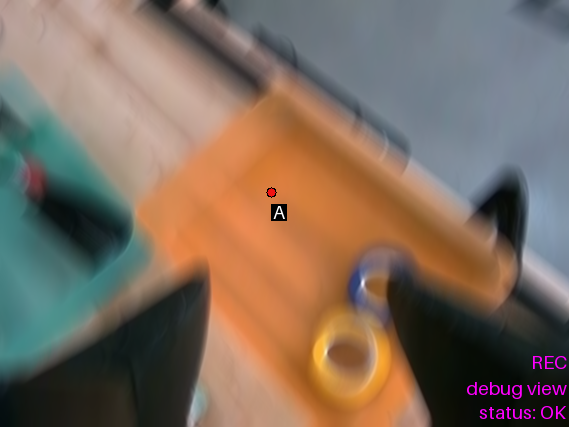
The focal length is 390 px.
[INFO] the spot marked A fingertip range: 28.7 cm
